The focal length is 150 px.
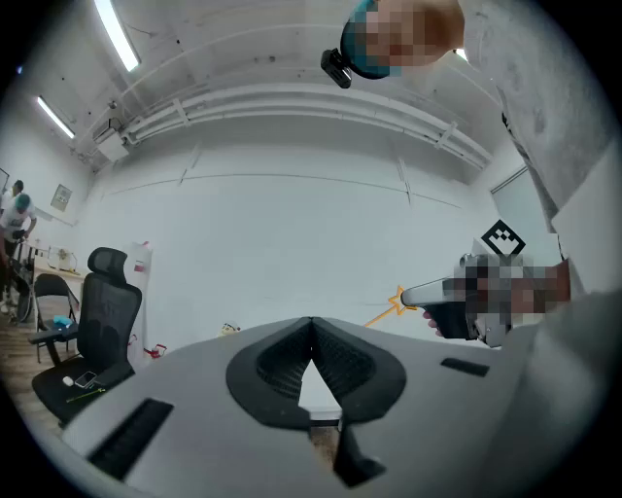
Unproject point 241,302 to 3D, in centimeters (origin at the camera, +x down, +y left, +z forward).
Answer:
(40.9, 50.6, 96.9)

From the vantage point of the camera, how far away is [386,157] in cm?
148.0

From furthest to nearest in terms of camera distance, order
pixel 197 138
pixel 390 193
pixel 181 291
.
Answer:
1. pixel 197 138
2. pixel 390 193
3. pixel 181 291

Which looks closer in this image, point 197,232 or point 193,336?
point 193,336

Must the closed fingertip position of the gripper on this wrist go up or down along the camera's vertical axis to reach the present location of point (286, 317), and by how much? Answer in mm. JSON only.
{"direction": "down", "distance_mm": 440}

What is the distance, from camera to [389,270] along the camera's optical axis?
3.570 ft

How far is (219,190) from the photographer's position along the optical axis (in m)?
1.24

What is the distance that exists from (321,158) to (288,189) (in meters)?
0.54

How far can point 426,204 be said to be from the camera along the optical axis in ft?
4.27

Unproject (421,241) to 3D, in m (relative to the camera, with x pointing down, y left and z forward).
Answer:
(-0.047, -1.021, 1.175)

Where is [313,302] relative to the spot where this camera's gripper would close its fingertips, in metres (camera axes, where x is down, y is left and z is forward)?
(0.338, -0.008, 0.888)

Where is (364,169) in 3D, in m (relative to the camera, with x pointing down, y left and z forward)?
(-0.809, -0.563, 1.386)

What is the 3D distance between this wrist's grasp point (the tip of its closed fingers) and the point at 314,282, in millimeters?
952

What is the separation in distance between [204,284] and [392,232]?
1613mm

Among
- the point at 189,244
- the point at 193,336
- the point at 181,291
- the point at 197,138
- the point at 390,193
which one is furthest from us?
the point at 197,138

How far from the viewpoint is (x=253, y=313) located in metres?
0.95

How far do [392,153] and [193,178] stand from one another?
2.36 meters

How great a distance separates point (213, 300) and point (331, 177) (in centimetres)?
147.2

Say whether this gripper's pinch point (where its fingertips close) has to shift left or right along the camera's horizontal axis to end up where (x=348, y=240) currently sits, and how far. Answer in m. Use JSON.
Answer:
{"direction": "right", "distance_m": 0.288}

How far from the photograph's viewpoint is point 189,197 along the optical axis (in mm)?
1211

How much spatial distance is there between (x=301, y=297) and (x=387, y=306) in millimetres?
658

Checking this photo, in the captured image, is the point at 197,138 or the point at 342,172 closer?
the point at 342,172

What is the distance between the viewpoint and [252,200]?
121.4cm

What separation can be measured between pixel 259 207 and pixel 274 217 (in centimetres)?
17.4

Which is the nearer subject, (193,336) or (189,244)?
(193,336)

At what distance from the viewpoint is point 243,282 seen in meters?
1.01

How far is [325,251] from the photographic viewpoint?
3.643 ft
